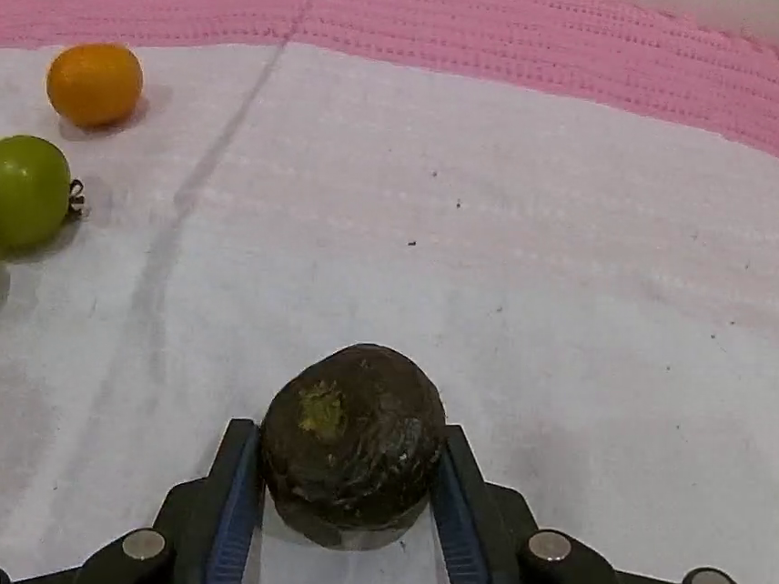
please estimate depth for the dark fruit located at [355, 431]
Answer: 10cm
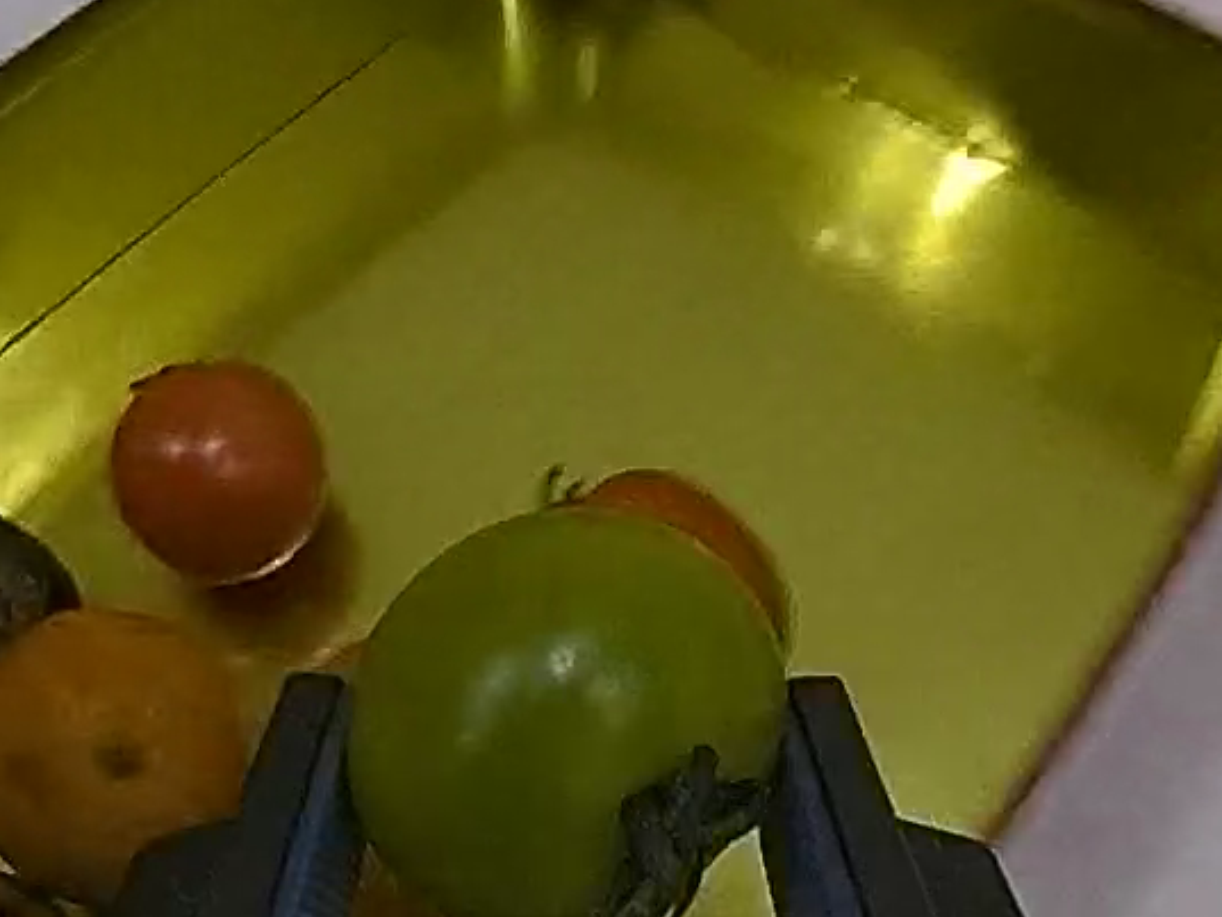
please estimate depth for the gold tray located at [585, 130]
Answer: 25cm
